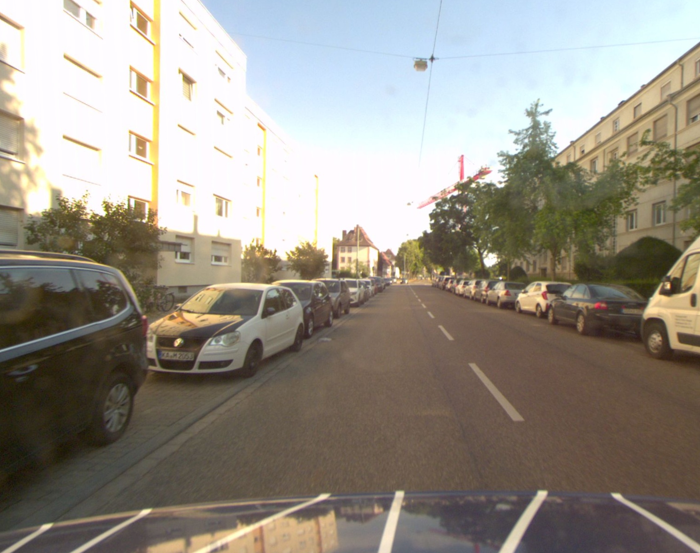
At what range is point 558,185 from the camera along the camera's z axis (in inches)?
929

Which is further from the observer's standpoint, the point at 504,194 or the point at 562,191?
the point at 504,194

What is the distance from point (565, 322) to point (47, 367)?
39.8ft

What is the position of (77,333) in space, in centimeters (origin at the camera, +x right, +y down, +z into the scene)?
(-224, 48, 386)

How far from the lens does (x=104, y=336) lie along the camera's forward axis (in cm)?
419

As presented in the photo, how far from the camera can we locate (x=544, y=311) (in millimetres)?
15416

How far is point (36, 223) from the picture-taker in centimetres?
1472

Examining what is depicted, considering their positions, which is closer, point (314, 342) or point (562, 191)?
point (314, 342)

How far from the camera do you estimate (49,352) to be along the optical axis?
3604mm

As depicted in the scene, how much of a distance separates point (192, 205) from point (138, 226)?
9.76 m

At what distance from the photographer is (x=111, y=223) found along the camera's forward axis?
46.5 feet

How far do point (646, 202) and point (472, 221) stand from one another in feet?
69.6

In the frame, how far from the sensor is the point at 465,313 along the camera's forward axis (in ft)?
59.0

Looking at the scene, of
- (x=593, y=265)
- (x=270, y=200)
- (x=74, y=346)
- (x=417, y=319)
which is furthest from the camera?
(x=270, y=200)

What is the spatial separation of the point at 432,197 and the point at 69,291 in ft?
168

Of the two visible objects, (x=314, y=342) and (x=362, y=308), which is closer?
(x=314, y=342)

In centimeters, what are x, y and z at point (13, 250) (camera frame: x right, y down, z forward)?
(-1004, -78, 1426)

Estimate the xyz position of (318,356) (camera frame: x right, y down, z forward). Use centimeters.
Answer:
(-59, 175, 934)

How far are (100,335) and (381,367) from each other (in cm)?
483

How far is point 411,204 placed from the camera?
45550 millimetres

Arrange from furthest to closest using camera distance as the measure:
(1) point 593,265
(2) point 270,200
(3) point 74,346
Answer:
1. (2) point 270,200
2. (1) point 593,265
3. (3) point 74,346

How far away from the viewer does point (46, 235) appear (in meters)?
13.5

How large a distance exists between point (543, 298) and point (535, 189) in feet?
51.4
